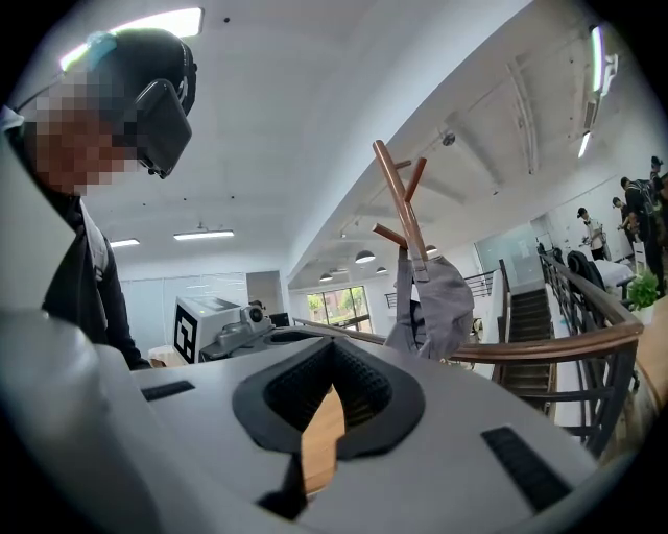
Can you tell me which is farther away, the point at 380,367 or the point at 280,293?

point at 280,293

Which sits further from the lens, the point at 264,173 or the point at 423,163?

point at 264,173

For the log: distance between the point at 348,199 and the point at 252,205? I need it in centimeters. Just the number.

288

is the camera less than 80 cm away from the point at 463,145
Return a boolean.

False

